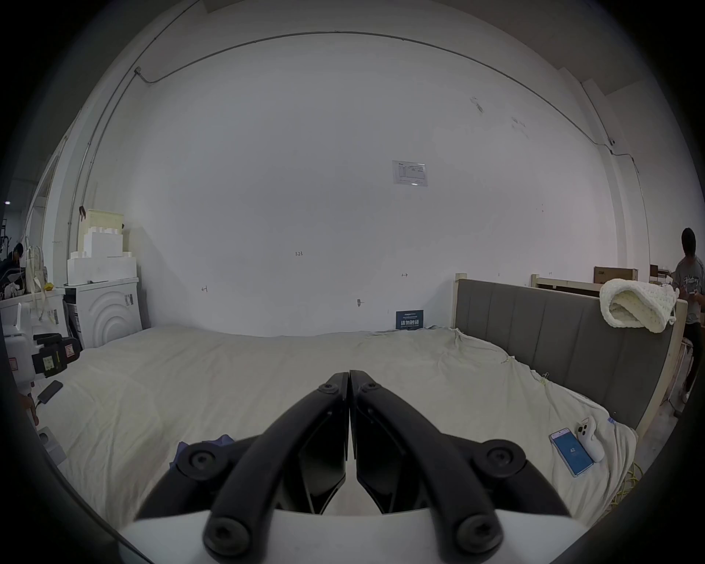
(1) camera to the spot at pixel (494, 408) distance pls
(in centimetres) Tell me briefly.
Solution: The camera is 40.9 cm from the spot at pixel (494, 408).
(2) camera to the spot at pixel (433, 154) distance pls
(in centimetres) Tell me briefly.
Solution: The camera is 115.8 cm from the spot at pixel (433, 154).
(3) camera to the spot at pixel (357, 264) distance pls
(in centimetres) Tell me briefly.
Solution: The camera is 118.5 cm from the spot at pixel (357, 264).
(4) camera to the spot at pixel (428, 360) distance pls
(in centimetres) Tell me briefly.
Solution: The camera is 75.1 cm from the spot at pixel (428, 360).
(5) camera to the spot at pixel (362, 237) distance pls
(in centimetres) Tell me briefly.
Solution: The camera is 117.3 cm from the spot at pixel (362, 237).
(6) camera to the spot at pixel (430, 173) distance pls
(in centimetres) Tell me briefly.
Solution: The camera is 117.0 cm from the spot at pixel (430, 173).
(7) Please give distance of the spot at pixel (357, 264) from the spot at pixel (433, 154). (in centimetres) Tell me briefly.
Solution: Looks like 90.8 cm.
